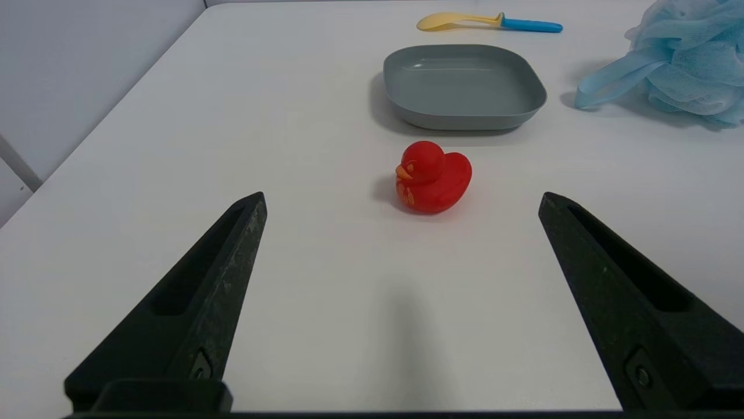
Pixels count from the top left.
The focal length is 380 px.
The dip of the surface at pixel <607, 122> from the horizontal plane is 0°.
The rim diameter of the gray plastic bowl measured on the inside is 13.1 centimetres.
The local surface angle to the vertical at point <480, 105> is 86°.
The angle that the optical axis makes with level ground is 45°.
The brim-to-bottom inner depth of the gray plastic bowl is 2.0 centimetres.
